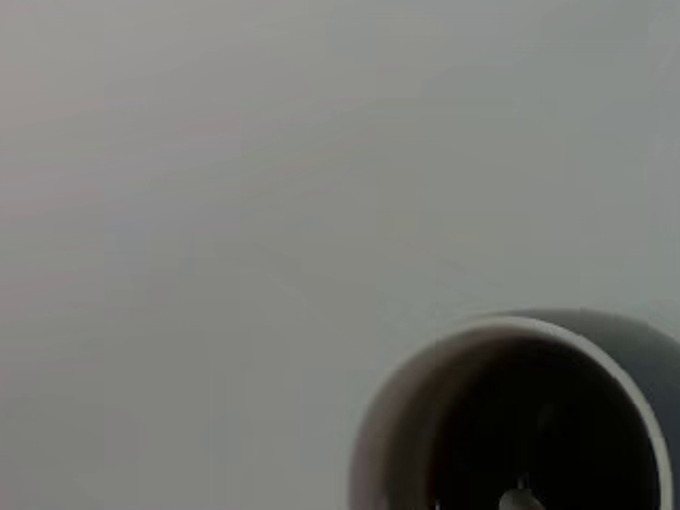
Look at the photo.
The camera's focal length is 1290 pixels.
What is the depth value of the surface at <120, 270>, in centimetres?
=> Roughly 44.3 cm.
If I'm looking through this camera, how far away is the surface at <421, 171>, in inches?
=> Roughly 15.6 in.
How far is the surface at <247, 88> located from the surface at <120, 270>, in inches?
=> Roughly 3.0 in.
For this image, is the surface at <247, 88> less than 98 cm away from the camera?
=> Yes.
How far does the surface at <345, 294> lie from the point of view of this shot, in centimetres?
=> Roughly 40.3 cm.
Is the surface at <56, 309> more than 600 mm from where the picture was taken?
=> No.
